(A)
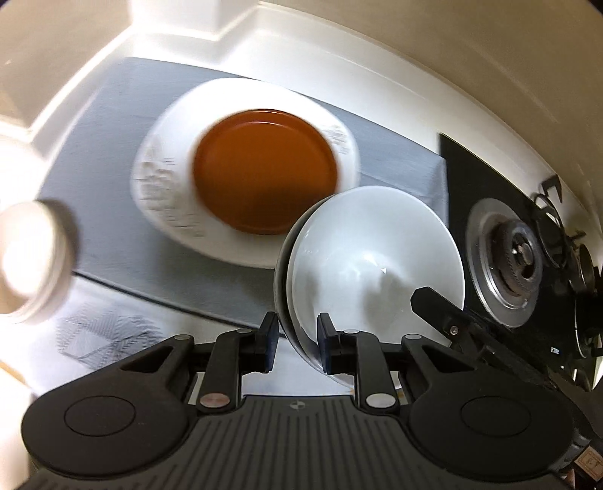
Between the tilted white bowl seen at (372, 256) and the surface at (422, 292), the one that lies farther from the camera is the tilted white bowl seen at (372, 256).
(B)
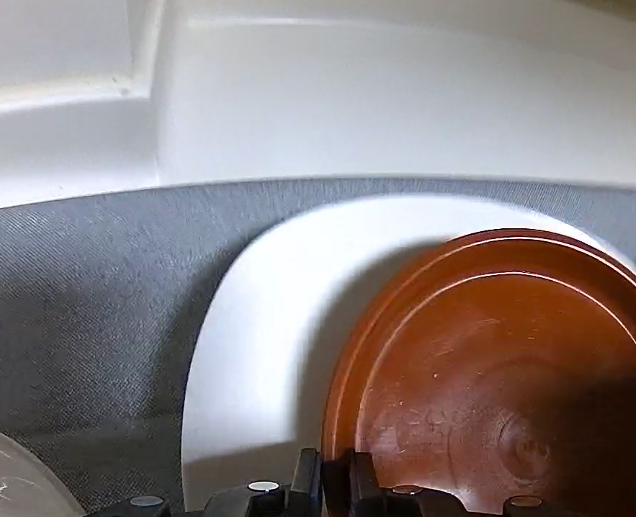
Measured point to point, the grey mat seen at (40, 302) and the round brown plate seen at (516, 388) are 169 millimetres apart.
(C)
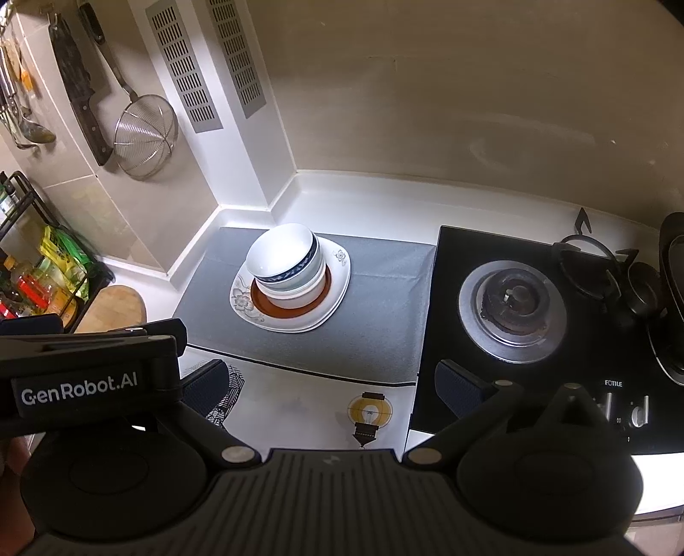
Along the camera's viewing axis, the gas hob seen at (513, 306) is 442 millimetres out.
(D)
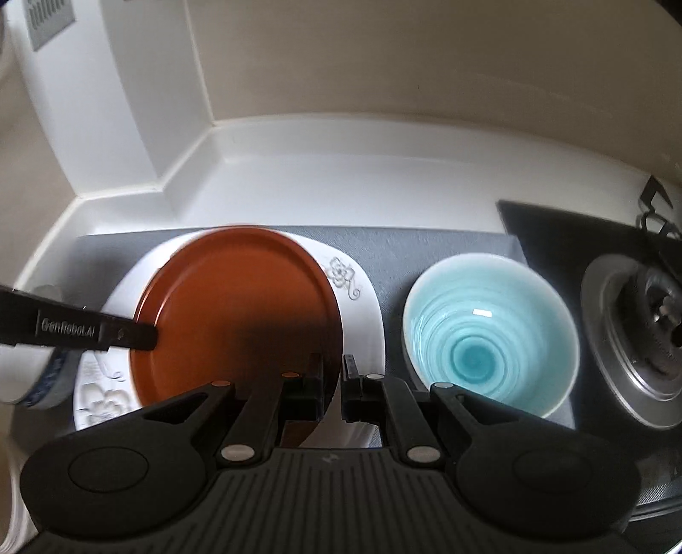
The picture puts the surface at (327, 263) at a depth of 229 millimetres.
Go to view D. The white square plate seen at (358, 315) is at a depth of 205 millimetres.
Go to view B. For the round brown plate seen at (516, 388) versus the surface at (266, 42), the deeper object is the surface at (266, 42).
